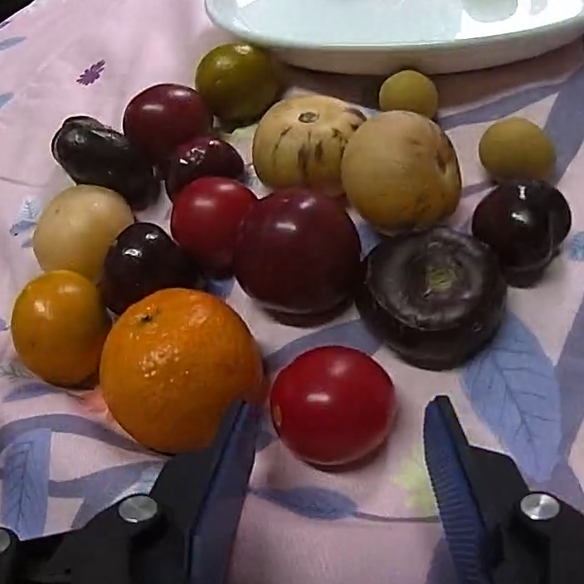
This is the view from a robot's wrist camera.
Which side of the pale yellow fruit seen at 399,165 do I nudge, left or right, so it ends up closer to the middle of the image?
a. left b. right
b.
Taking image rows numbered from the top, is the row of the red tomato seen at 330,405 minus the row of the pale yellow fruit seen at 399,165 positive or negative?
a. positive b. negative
a.
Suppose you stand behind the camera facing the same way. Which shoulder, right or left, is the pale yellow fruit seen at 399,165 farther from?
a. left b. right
a.
